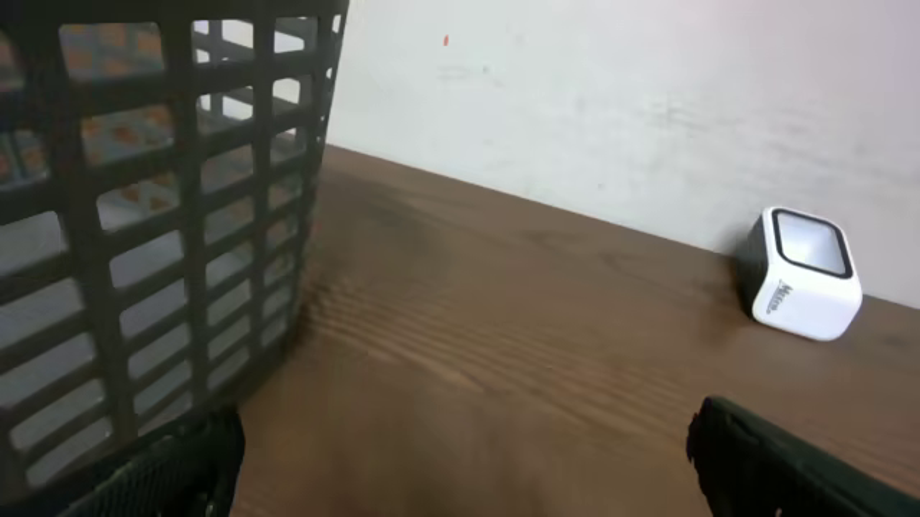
How far is the grey plastic lattice basket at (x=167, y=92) from the end of the gripper fingers? Use centimeters. No need to be exact. Tell me briefly.

About 13 cm from the grey plastic lattice basket.

